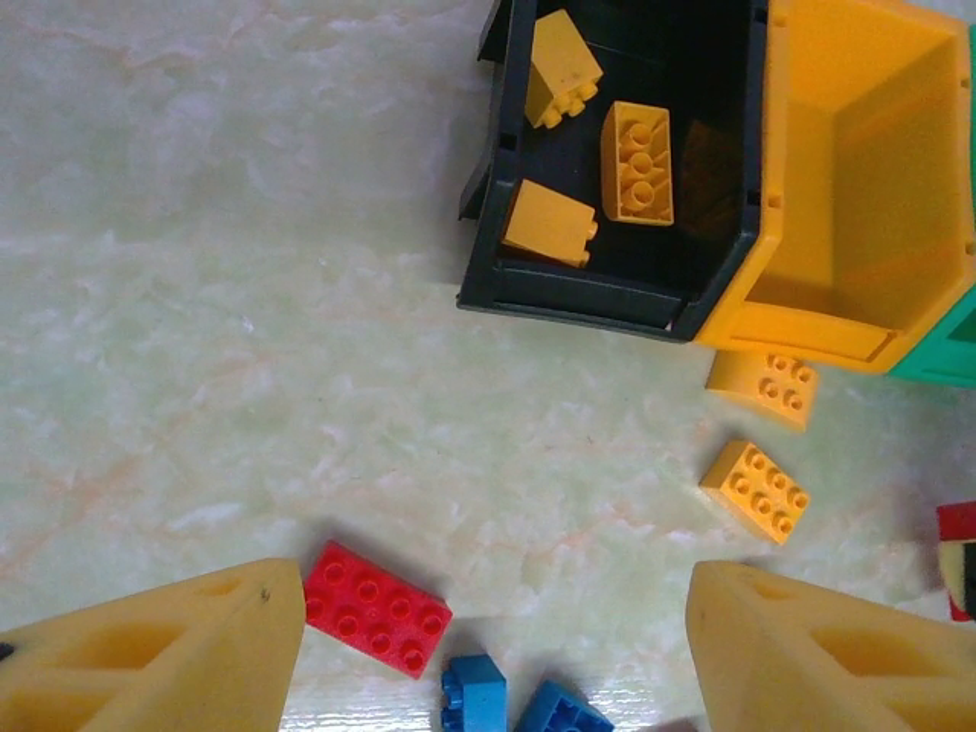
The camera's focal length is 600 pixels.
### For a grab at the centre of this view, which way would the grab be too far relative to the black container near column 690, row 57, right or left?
left

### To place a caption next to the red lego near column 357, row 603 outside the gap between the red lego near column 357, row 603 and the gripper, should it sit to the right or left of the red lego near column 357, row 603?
left

